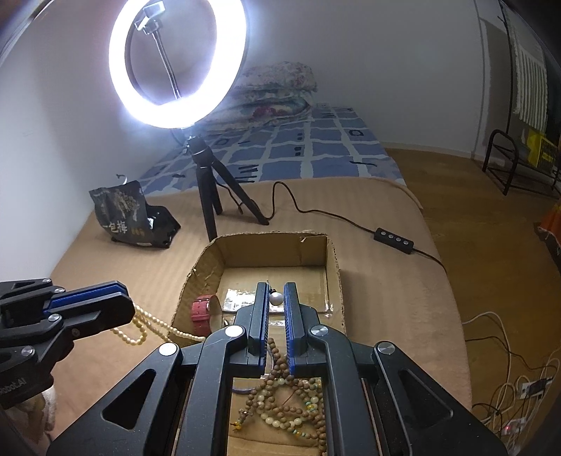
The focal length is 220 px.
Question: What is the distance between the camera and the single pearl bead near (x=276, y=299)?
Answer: Estimated at 4.9 in.

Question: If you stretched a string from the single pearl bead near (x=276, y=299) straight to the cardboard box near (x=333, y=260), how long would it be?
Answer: About 5.3 in.

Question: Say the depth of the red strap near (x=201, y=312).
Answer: Looks like 8.2 in.

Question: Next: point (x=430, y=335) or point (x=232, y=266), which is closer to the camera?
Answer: It's point (x=430, y=335).

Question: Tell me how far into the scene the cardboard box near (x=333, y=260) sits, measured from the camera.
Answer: 9.4 in from the camera.

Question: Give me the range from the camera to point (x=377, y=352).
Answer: Approximately 2.5 in.

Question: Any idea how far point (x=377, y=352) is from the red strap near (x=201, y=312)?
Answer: roughly 7.5 in

